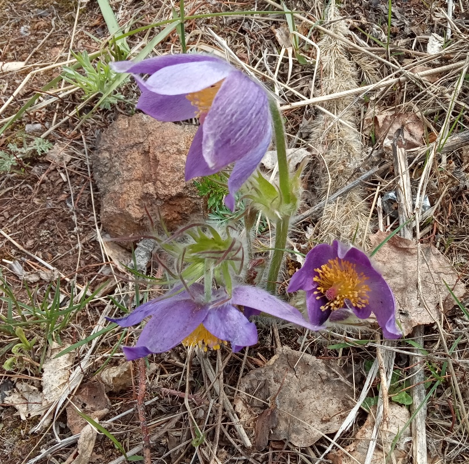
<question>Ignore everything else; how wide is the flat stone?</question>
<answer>0.048 m</answer>
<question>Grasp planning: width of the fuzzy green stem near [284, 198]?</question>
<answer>0.003 m</answer>
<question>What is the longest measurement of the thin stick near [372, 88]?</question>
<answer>0.079 m</answer>
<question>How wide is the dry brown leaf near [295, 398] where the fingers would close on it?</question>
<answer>0.043 m</answer>
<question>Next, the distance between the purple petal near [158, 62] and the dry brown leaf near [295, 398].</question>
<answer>0.130 m</answer>
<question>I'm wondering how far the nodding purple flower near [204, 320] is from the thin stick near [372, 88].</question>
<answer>0.136 m</answer>
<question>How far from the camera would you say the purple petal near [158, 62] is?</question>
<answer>0.195 m</answer>
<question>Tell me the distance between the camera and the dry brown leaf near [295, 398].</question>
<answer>0.248 m</answer>
